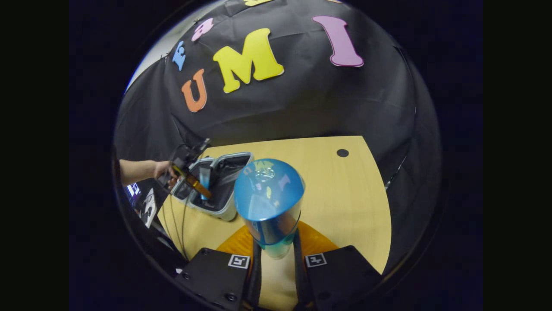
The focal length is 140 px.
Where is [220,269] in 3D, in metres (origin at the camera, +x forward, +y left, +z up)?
(0.061, 0.032, -0.071)

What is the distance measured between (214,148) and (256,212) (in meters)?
1.048

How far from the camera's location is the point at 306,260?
0.234ft

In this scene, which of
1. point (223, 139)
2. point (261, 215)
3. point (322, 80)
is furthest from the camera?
point (223, 139)

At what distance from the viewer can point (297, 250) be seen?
0.290 ft

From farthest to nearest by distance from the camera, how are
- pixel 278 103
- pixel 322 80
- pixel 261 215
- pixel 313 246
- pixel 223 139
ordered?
1. pixel 223 139
2. pixel 278 103
3. pixel 322 80
4. pixel 313 246
5. pixel 261 215

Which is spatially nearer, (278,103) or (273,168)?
(273,168)

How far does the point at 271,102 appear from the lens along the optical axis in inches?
25.78

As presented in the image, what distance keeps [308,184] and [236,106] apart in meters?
0.616

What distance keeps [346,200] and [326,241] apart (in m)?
0.360

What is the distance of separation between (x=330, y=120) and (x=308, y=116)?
0.114 m

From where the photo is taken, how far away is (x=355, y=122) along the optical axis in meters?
0.595

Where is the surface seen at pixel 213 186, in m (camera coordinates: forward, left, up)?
(0.604, 0.270, -0.093)

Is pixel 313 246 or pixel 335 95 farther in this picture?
pixel 335 95

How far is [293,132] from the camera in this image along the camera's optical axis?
0.758 meters

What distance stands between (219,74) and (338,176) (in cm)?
84.4

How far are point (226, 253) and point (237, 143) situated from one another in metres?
0.924

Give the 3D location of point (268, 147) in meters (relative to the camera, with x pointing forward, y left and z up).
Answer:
(0.784, 0.021, 0.137)

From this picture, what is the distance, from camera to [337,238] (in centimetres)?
31.8

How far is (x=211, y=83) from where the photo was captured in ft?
2.114

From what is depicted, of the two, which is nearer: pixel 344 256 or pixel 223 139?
pixel 344 256

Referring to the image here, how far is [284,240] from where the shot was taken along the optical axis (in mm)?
91

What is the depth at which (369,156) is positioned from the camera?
0.502 m
